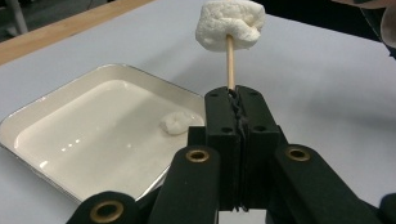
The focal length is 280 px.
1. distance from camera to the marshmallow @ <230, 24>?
approx. 16.6 cm
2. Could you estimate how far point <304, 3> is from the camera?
approx. 81.1 cm
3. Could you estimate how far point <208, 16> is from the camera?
approx. 17.0 cm
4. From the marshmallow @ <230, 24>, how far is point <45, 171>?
approx. 18.6 cm
